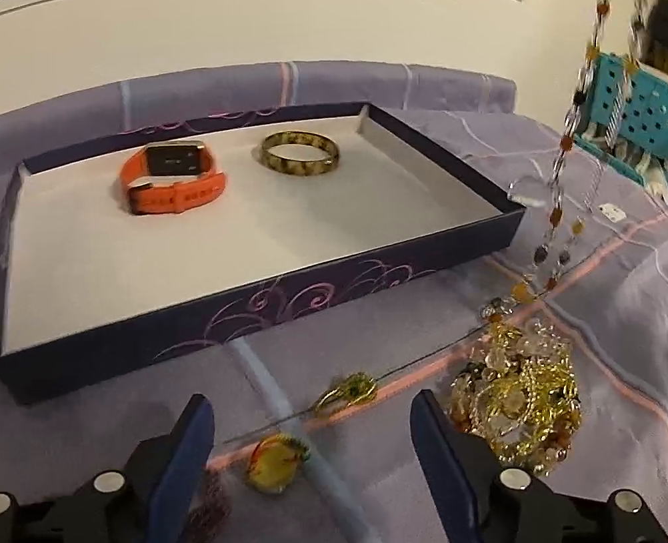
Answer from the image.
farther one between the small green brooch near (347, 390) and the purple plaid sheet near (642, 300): The purple plaid sheet
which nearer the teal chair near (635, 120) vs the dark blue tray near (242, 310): The dark blue tray
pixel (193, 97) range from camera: 13.6 in
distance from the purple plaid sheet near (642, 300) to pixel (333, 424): 9.7 in
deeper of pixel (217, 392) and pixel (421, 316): Pixel (421, 316)
